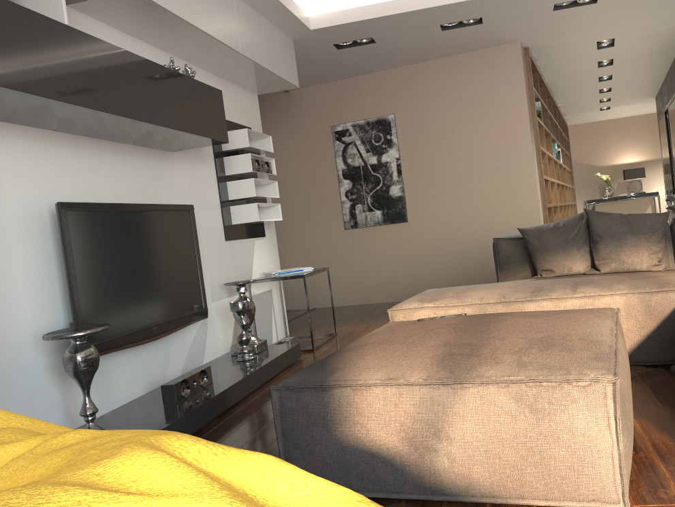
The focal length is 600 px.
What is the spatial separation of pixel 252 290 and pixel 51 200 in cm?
205

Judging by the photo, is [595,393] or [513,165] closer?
[595,393]

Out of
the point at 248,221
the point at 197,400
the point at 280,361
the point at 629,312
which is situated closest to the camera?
the point at 629,312

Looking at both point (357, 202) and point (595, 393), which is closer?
point (595, 393)

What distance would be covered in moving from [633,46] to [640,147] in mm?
6267

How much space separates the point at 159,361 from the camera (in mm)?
3470

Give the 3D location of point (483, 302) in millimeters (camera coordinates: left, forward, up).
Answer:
(-760, 3065, -254)

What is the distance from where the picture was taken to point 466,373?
1682 mm

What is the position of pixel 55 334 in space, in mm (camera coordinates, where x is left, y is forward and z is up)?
(1057, 2388, -306)

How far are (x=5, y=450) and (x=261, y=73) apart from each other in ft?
14.4

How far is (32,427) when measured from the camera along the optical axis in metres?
0.60

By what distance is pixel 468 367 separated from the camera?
5.62 ft

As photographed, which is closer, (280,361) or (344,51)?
(280,361)

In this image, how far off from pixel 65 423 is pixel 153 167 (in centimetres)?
152

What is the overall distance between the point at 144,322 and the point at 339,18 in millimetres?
2976

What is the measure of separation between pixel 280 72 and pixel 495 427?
12.4 feet

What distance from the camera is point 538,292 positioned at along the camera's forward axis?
9.81 ft

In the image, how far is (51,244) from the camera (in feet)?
9.23

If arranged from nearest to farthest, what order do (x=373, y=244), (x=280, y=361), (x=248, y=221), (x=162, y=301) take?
1. (x=162, y=301)
2. (x=280, y=361)
3. (x=248, y=221)
4. (x=373, y=244)

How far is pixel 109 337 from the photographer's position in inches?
114

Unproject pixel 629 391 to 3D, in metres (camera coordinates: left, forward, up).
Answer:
(-0.86, 1.69, -0.41)

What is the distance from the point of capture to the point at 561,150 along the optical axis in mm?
10128

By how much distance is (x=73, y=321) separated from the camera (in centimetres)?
271
